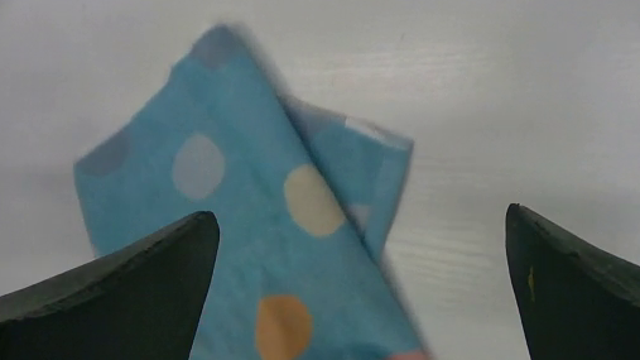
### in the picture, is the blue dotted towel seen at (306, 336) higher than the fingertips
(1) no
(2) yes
1

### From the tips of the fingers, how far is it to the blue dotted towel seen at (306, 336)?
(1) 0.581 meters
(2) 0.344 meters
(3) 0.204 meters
3

